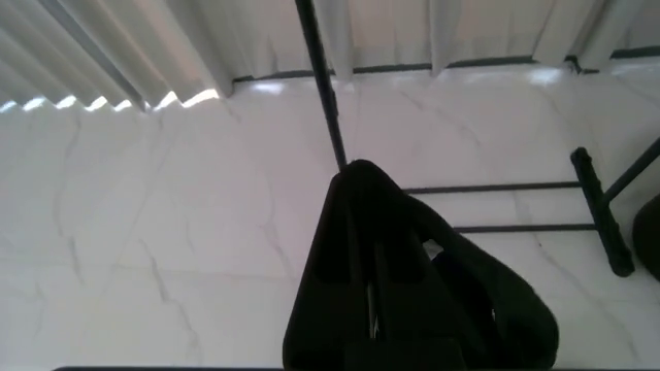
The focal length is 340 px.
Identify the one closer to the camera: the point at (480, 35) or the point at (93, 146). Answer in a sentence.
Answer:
Of the two, the point at (480, 35) and the point at (93, 146), the one nearest the camera is the point at (480, 35).
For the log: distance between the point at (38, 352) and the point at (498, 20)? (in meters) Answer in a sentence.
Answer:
The segment joining the point at (38, 352) and the point at (498, 20) has a length of 1.90 metres.
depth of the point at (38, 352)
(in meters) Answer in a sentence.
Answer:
From the lens, the point at (38, 352) is about 1.02 metres away.
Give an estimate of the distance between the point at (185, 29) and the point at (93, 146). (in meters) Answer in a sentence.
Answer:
In the real scene, the point at (185, 29) and the point at (93, 146) are separated by 0.72 metres, point to point.
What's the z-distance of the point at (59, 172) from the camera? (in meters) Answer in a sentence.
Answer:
The distance from the camera to the point at (59, 172) is 1.46 metres.
